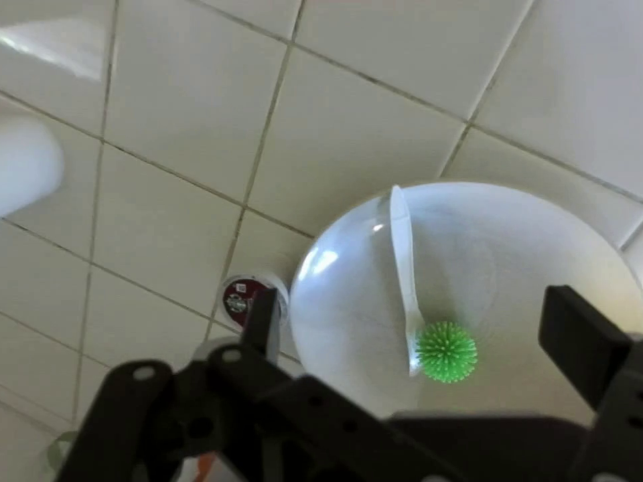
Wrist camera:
1. Estimate the real-world distance between the plastic knife at 404,248 and the plate at 351,347. Reply in plain English.
Measured in 3D, the distance from the plastic knife at 404,248 to the plate at 351,347 is 8.6 centimeters.
2. Compute the depth of the plastic knife at 404,248 in camera coordinates. Reply in plain English.
From the lens, the plastic knife at 404,248 is about 31.7 centimeters away.
3. Give the depth of point 201,64 relative to the camera. Reply in plain English.
Point 201,64 has a depth from the camera of 30.8 centimeters.
4. How far does the camera sit from point 203,398? Reply in plain English.
Relative to the camera, point 203,398 sits at a depth of 11.1 centimeters.
